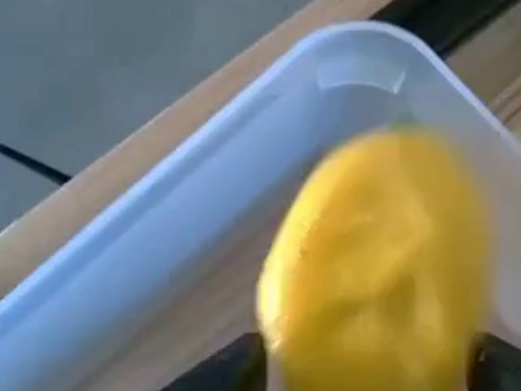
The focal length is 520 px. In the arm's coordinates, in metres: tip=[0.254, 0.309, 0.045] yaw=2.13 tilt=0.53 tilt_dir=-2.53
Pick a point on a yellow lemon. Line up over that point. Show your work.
Yellow lemon: pixel (370, 282)
Going straight down, the gripper lands at: (373, 359)
Gap right in the image ≈ 0.000 m
Gap up in the image ≈ 0.015 m
Image right, in the arm's axes = (cos(yaw), sin(yaw)) = (cos(2.13), sin(2.13)) = (-0.531, 0.848)
Image up, in the arm's axes = (-sin(yaw), cos(yaw)) = (-0.848, -0.531)
Move = gap right * image right + gap up * image up = 0.000 * (-0.531, 0.848) + 0.015 * (-0.848, -0.531) = (-0.013, -0.008) m
Target = tip + move = (0.254, 0.309) + (-0.013, -0.008) = (0.241, 0.301) m
Distance to move = sqrt((-0.013)^2 + (-0.008)^2) = 0.015 m
Lined up already (within 0.02 m)? 0.015 < 0.02, so yes
